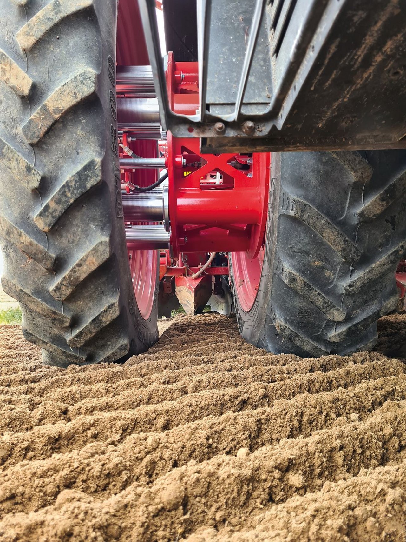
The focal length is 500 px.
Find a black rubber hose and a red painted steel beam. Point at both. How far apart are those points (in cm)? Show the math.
Black rubber hose: pixel (151, 185), depth ≈ 173.4 cm
Red painted steel beam: pixel (217, 206), depth ≈ 162.4 cm
Offset across the image ≈ 24.0 cm
Depth offset = 173.4 - 162.4 = 11.0 cm
Distance = sqrt(offset across the image^2 + depth offset^2) = sqrt(24.0^2 + 11.0^2) = 26.4 cm
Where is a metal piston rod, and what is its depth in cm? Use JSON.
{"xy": [147, 237], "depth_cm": 172.1}
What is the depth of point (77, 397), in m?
1.235
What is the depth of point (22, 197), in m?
1.217
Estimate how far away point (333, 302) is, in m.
1.362
